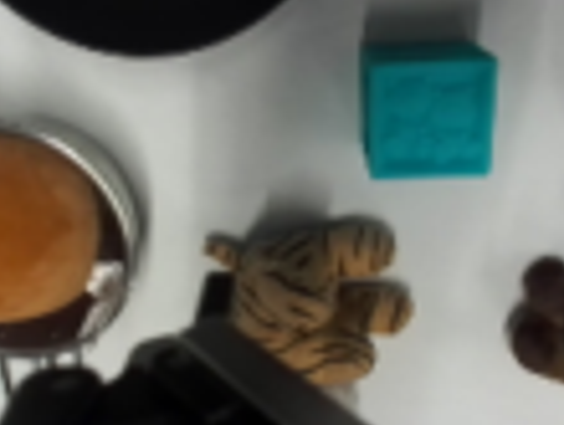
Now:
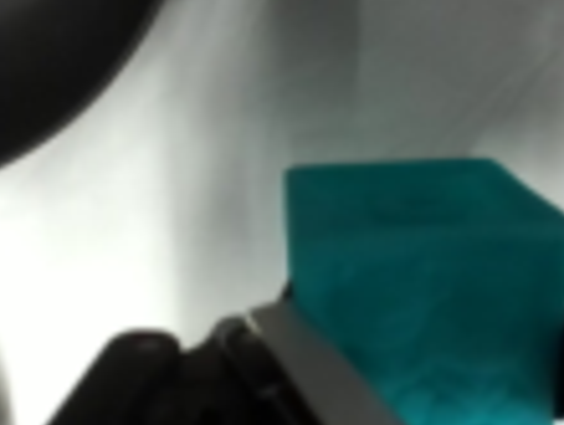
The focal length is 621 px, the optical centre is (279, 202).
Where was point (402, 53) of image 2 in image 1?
[439, 0]
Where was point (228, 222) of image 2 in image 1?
[313, 104]
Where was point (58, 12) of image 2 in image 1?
out of view
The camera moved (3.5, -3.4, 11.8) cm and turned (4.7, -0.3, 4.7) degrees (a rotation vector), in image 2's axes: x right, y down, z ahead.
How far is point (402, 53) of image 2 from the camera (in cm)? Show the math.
Same point in image 1: (439, 0)
Lens distortion: small
Corrected for the turn = (439, 0) rotated by (-4.7, 0.3, -4.7) degrees = (424, 43)
Shift in x = 424 − 402 = 22 px
Pixels from centre = 424 − 279 = 145 px
Depth = (focal length × move right − pixels from centre × move ahead) / shift = (621 × 3.5 − 145 × 11.8) / 22 = (2173.5 − 1711) / 22 = 462.5 / 22 = 21.0 cm
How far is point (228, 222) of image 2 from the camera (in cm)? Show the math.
Same point in image 1: (313, 104)
Lens distortion: small
Corrected for the turn = (313, 104) rotated by (-4.7, 0.3, -4.7) degrees = (310, 153)
Shift in x = 310 − 228 = 82 px
Pixels from centre = 310 − 279 = 31 px
Depth = (focal length × move right − pixels from centre × move ahead) / shift = (621 × 3.5 − 31 × 11.8) / 82 = (2173.5 − 365.8) / 82 = 1807.7 / 82 = 22.0 cm
